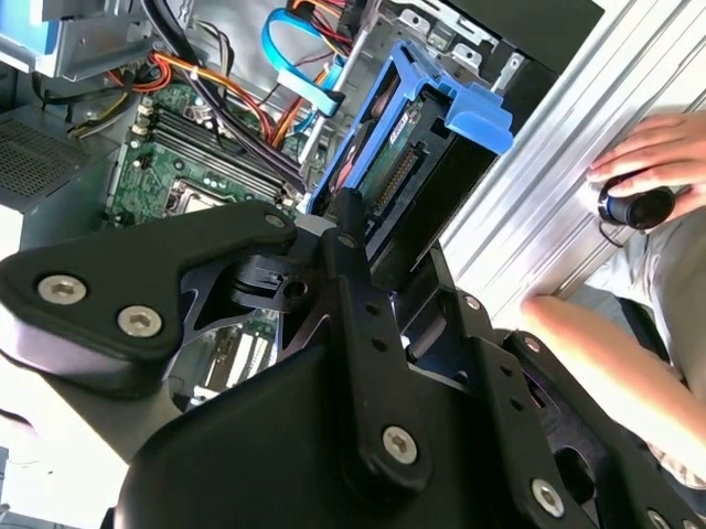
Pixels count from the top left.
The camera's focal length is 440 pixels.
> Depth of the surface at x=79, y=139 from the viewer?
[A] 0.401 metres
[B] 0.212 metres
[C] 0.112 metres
A
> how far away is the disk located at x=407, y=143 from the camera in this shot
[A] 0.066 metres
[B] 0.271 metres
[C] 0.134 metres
C
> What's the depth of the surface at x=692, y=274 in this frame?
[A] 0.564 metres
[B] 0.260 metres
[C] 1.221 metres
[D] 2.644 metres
A
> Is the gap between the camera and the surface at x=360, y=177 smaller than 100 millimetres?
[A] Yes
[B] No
B
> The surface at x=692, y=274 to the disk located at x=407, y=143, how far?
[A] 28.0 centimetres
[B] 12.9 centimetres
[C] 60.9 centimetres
C
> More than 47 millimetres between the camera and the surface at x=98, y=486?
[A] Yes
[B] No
A
